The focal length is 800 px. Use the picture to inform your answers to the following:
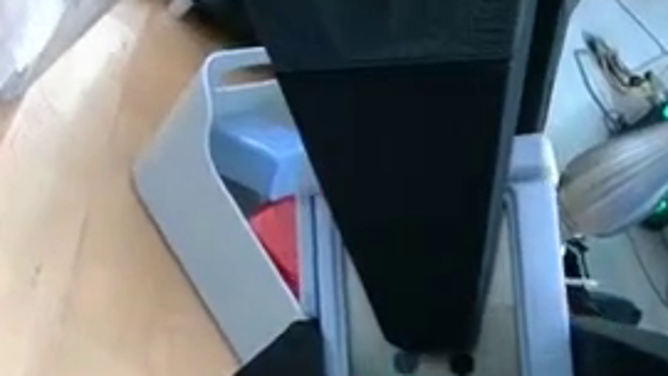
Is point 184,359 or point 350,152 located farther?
point 184,359

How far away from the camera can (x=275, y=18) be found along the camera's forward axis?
9.2 centimetres

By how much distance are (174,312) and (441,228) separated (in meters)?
0.322

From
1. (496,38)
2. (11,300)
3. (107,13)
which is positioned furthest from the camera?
(107,13)

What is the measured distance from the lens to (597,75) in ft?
14.013

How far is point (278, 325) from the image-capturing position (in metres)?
0.385

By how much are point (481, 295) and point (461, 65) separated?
29mm

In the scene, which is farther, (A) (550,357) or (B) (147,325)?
(B) (147,325)

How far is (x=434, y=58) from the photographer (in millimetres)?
89

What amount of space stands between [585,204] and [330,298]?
0.447 meters

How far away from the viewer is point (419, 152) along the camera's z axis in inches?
3.65

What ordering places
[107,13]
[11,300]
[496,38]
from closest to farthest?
[496,38] → [11,300] → [107,13]

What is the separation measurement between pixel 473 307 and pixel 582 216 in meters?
0.447

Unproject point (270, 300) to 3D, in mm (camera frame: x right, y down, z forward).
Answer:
(-29, 54, 384)

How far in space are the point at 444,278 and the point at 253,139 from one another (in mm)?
363

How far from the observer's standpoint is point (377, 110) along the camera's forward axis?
0.092m

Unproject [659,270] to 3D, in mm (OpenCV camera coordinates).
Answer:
(1421, 361, 3418)

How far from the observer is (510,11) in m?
0.086

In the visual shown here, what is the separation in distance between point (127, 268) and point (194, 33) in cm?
20.4

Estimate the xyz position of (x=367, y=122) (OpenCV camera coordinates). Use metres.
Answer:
(0.004, -0.007, 0.092)

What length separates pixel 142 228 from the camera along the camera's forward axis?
41.5 cm

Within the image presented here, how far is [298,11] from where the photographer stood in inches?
3.60
